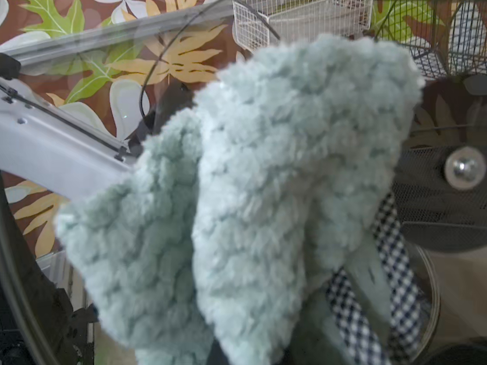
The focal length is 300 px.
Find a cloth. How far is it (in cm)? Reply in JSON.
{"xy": [202, 248], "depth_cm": 6.6}
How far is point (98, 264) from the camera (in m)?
0.067
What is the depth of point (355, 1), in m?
0.616
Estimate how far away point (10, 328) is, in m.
0.354
